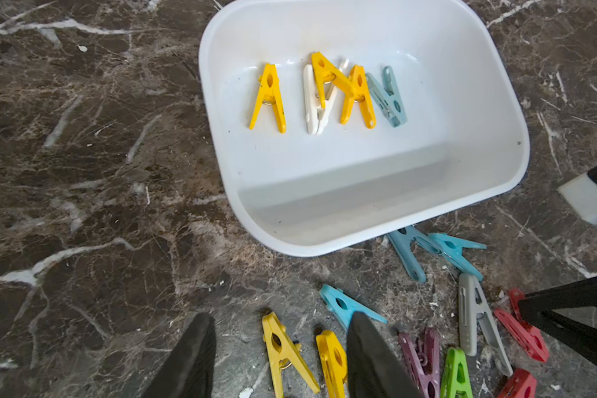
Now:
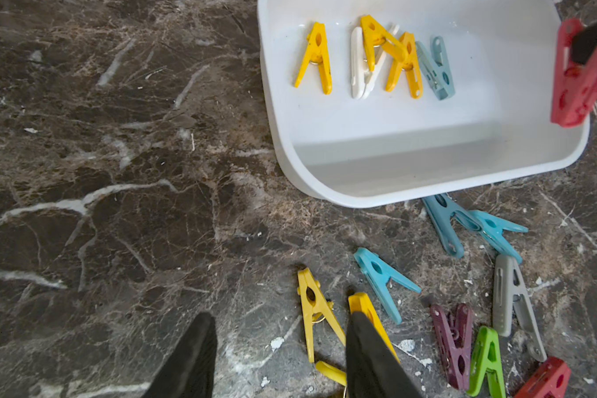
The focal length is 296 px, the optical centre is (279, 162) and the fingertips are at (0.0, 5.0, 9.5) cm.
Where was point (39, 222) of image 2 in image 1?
out of view
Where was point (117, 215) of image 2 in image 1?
[70, 281]
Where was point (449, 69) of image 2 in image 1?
[400, 97]
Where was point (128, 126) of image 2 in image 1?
[78, 186]
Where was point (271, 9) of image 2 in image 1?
[216, 58]
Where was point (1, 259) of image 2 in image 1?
out of view
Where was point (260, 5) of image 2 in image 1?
[201, 58]
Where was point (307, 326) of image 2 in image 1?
[274, 373]
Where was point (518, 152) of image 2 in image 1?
[470, 174]
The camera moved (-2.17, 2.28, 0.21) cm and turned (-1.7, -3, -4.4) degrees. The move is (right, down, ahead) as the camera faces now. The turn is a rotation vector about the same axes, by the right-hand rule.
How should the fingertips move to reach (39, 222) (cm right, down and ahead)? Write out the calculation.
Match in image 1: out of view, so can't triangulate
Depth ≈ 18.6 cm
Right of the camera ≈ -15.1 cm
Down from the camera ≈ 3.5 cm
Offset = (right, down, depth) − fingertips = (-15.1, 3.5, 18.6) − (0.0, 5.0, 9.5) = (-15.1, -1.5, 9.1) cm
Between the fingers? no
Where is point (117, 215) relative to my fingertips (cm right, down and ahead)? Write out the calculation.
Match in image 1: (70, 281)
Lens distortion: small, but non-square pixels can throw off triangulation
Depth ≈ 19.7 cm
Right of the camera ≈ -10.8 cm
Down from the camera ≈ 3.3 cm
Offset = (right, down, depth) − fingertips = (-10.8, 3.3, 19.7) − (0.0, 5.0, 9.5) = (-10.8, -1.7, 10.2) cm
Between the fingers? no
